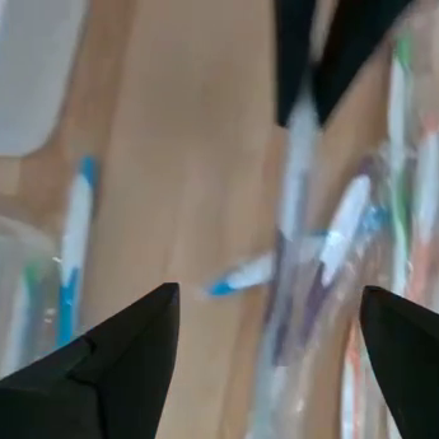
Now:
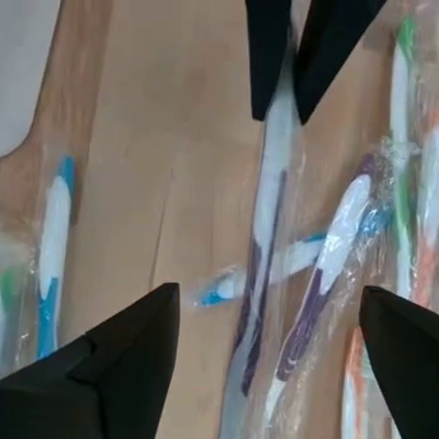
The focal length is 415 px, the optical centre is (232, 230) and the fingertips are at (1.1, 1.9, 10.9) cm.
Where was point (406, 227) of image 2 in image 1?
[402, 224]
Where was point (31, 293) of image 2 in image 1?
[53, 281]
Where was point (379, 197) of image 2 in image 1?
[378, 197]
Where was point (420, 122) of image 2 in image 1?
[416, 128]
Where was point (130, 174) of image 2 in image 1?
[146, 175]
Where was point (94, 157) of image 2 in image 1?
[113, 158]
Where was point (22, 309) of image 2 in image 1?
[45, 295]
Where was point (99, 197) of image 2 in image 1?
[118, 195]
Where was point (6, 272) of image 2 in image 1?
[31, 261]
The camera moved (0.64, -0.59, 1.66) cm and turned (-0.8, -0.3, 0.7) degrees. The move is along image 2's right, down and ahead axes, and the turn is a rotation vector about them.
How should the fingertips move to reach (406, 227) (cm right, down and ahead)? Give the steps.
Same point in image 1: (402, 224)
Lens distortion: small
Corrected for the turn = (402, 224) rotated by (0.8, 0.3, -0.7) degrees = (404, 216)
Disparity in y = 216 − 227 = -11 px
Pixels from centre = 216 − 230 = -14 px
Depth = (focal length × move down − pixels from centre × move ahead) ÷ disparity = (415 × (-0.59) − (-14) × 1.66) ÷ (-11) = (-244.85 − (-23.24)) ÷ (-11) = -221.61 ÷ (-11) = 20.1 cm
Right of the camera = (x − centre x) × depth ÷ focal length = (406 − 232) × 20.1 ÷ 415 = 8.4 cm
Down from the camera = (y − centre y) × depth ÷ focal length = (227 − 230) × 20.1 ÷ 415 = -0.1 cm
Offset = (right, down, depth) − fingertips = (8.4, -0.1, 20.1) − (1.1, 1.9, 10.9) = (7.3, -2.0, 9.2) cm
Between the fingers? no
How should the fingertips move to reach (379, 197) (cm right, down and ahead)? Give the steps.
Same point in image 1: (378, 197)
Lens distortion: small
Corrected for the turn = (378, 197) rotated by (0.8, 0.3, -0.7) degrees = (380, 189)
Disparity in y = 189 − 197 = -8 px, too small to triangulate
Depth ≈ 20.5 cm
Right of the camera = (x − centre x) × depth ÷ focal length = (379 − 232) × 20.5 ÷ 415 = 7.3 cm
Down from the camera = (y − centre y) × depth ÷ focal length = (197 − 230) × 20.5 ÷ 415 = -1.6 cm
Offset = (right, down, depth) − fingertips = (7.3, -1.6, 20.5) − (1.1, 1.9, 10.9) = (6.2, -3.5, 9.6) cm
Between the fingers? no
